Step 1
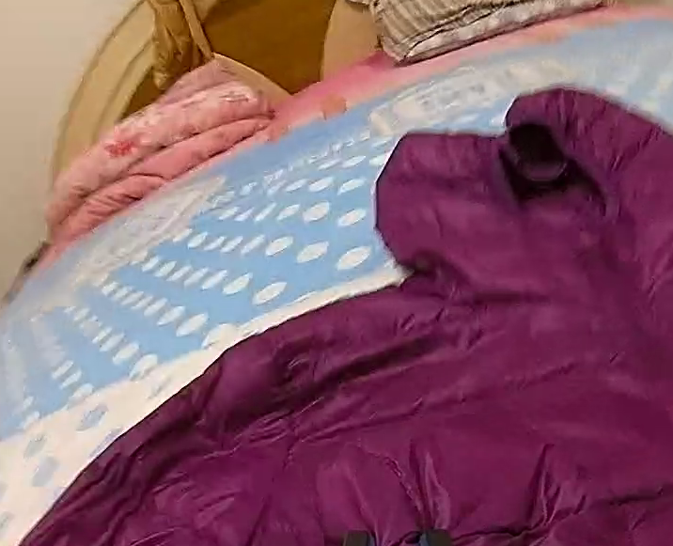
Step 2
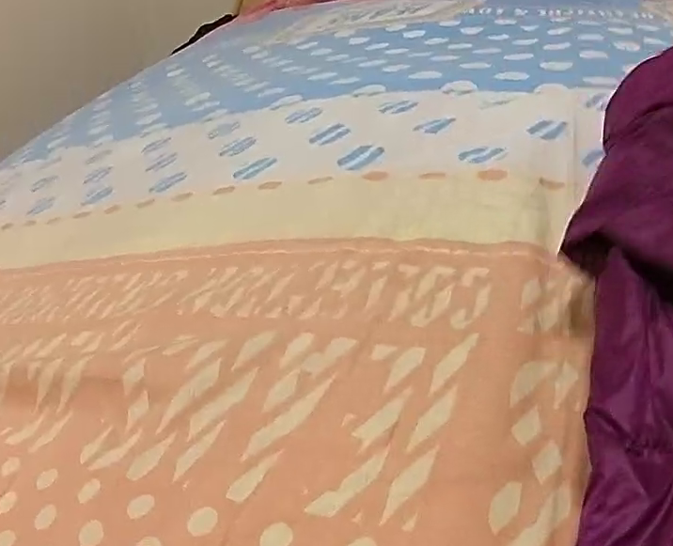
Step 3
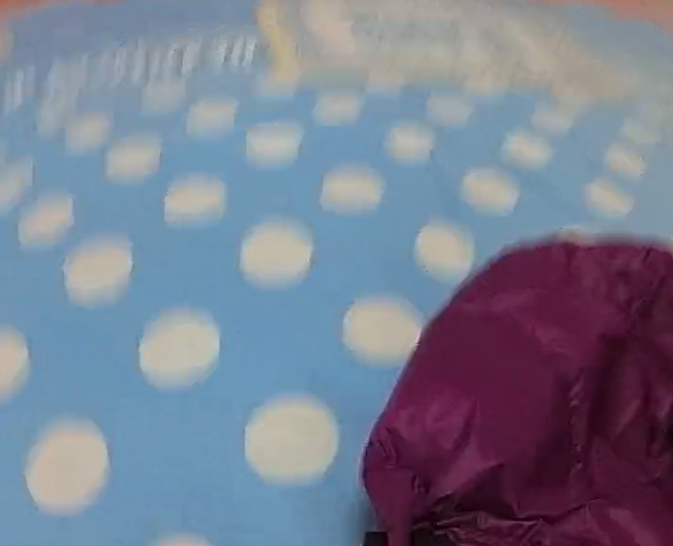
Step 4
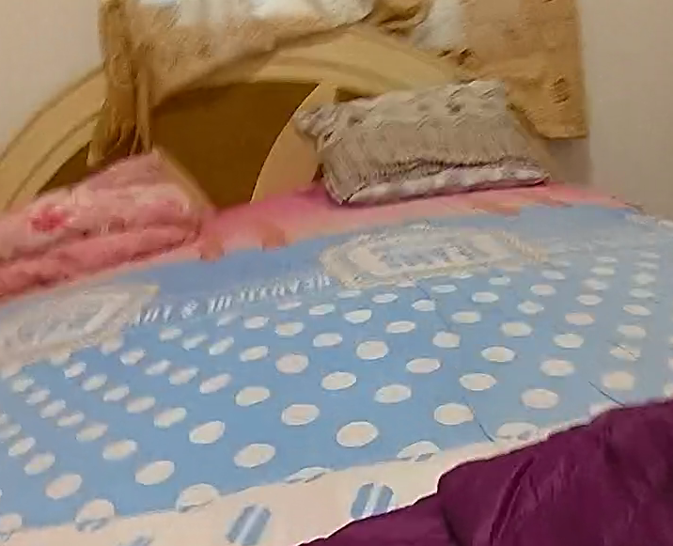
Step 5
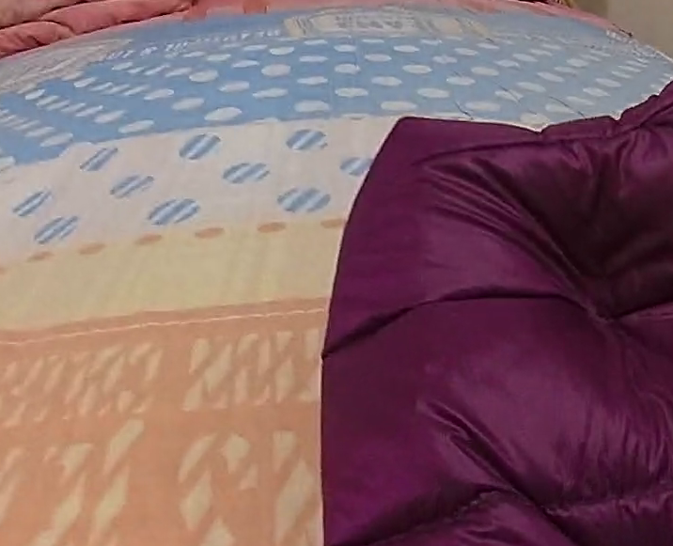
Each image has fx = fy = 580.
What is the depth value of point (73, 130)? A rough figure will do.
485 mm.
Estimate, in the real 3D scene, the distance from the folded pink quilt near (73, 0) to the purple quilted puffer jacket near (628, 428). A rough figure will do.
1374 mm.
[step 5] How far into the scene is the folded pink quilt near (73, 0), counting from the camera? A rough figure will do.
1111 mm.
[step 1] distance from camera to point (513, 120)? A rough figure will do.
426 mm.
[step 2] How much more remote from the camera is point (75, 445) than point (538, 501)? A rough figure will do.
54 mm.
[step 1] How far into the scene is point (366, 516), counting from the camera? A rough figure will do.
201 mm.
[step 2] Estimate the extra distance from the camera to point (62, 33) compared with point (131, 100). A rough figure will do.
998 mm.
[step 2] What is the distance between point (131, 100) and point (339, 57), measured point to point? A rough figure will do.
299 mm.
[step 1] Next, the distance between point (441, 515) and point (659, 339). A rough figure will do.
130 mm.
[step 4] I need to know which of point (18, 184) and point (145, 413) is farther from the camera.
Point (18, 184).
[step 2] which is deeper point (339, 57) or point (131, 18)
Point (131, 18).
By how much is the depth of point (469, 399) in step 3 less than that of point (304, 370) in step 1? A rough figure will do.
166 mm.
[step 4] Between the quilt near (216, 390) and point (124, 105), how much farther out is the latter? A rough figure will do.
989 mm.
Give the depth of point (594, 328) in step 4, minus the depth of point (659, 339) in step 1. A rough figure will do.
302 mm.
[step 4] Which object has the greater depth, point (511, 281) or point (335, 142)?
Point (335, 142).
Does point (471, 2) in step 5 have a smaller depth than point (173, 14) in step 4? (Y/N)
Y.
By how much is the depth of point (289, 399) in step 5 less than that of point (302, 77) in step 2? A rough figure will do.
388 mm.
